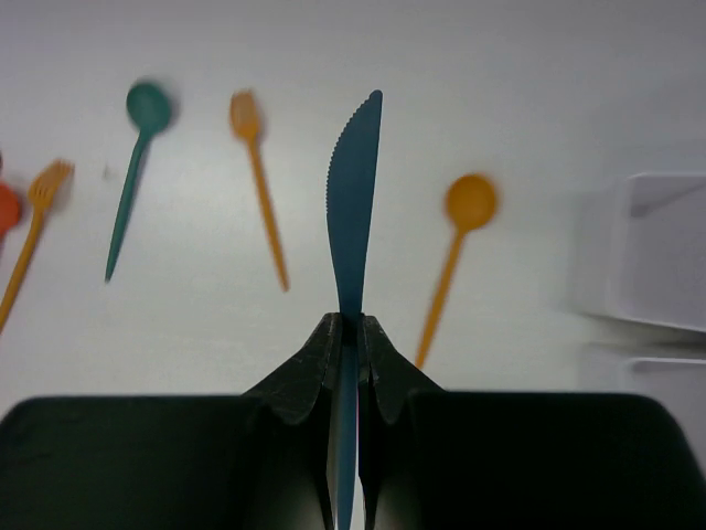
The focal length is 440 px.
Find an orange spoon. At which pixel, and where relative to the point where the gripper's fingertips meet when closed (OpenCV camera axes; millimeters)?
[457,237], offset (82, -40, 182)

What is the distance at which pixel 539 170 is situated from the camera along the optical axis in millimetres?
326

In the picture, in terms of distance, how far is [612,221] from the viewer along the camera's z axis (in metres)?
0.317

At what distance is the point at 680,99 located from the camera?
1.040 feet

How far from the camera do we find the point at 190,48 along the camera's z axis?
1.149 ft

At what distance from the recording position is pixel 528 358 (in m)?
0.326

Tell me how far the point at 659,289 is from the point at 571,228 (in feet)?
0.249

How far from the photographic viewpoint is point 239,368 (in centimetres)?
34.6

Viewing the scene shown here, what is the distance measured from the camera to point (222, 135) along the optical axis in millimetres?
348

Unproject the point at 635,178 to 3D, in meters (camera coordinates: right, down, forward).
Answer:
(0.209, -0.062, 0.314)

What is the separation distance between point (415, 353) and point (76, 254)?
28.9 centimetres

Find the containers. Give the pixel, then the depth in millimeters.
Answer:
(660,237), 314 millimeters

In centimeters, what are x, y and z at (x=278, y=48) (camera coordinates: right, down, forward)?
(-5.6, -17.1, 34.4)

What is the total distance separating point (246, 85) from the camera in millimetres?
346

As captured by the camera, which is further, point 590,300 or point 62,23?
point 62,23

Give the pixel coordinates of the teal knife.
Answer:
[354, 188]

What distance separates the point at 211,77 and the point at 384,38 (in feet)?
0.465

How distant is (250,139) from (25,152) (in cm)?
19.6
